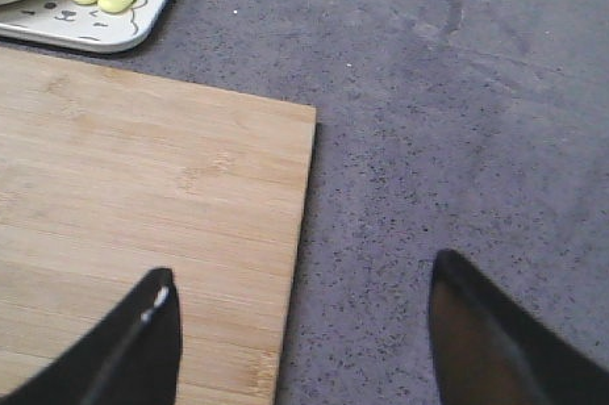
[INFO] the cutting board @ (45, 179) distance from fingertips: 0.287 m.
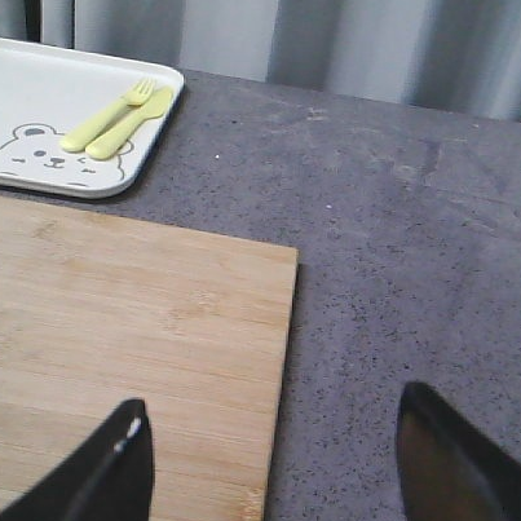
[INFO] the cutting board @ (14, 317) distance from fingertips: 0.295 m.
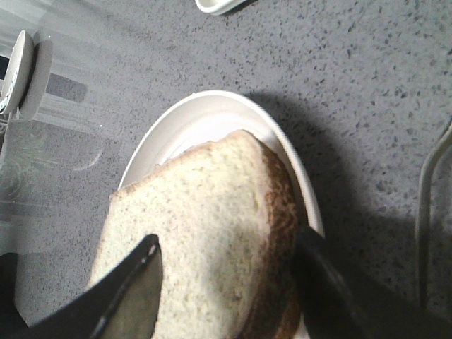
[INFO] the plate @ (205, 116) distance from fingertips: 0.120 m.
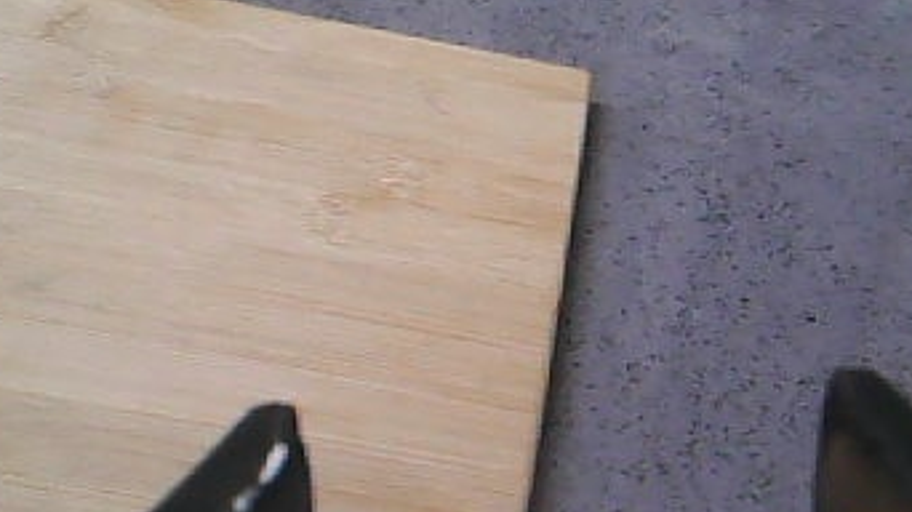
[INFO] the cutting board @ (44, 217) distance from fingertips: 0.287 m.
